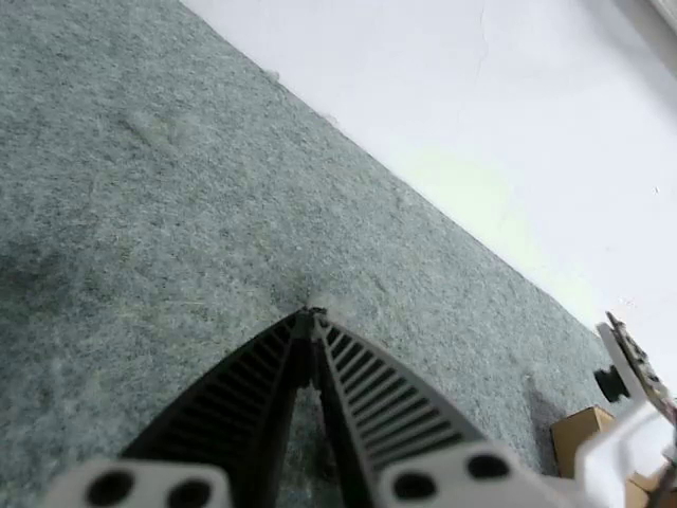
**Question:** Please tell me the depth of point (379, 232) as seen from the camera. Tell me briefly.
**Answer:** Looks like 14.5 in.

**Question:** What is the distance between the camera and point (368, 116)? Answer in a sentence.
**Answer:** I'd say 18.0 in.

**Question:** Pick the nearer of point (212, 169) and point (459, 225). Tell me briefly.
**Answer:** Should be point (212, 169).

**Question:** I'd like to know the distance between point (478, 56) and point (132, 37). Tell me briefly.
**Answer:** Approximately 10.9 in.

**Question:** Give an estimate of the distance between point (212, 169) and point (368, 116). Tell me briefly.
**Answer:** Around 8.4 in.

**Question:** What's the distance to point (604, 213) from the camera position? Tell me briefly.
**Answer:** Looks like 19.5 in.

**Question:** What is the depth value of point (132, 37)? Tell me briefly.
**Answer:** 12.5 in or so.

